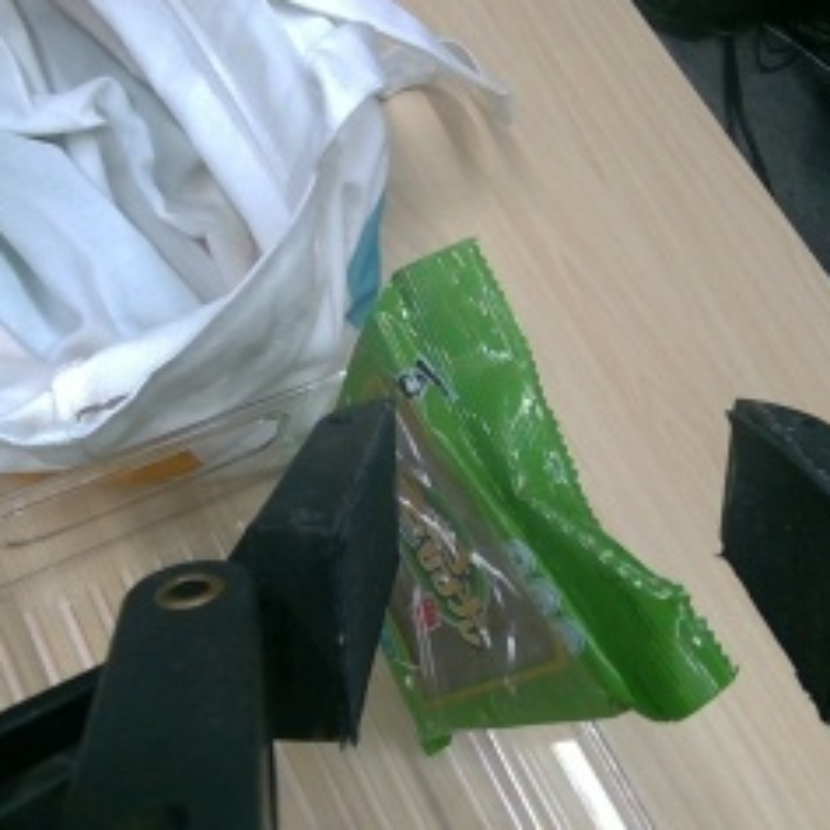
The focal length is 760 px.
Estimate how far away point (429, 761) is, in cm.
27.1
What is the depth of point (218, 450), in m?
0.271
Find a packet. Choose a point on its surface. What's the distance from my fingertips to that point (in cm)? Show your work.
Where the fingertips would meet: at (555, 467), depth ≈ 11.2 cm
Packet: at (509, 499), depth ≈ 16.7 cm
Ahead = object depth − fingertip depth = 16.7 − 11.2 = 5.5 cm
Right of the fingertips ≈ -0.6 cm
Down from the fingertips ≈ 1.1 cm
Distance = √(ahead² + right² + down²) = √(5.5² + (-0.6)² + 1.1²) = 5.6 cm
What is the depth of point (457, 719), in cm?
22.9
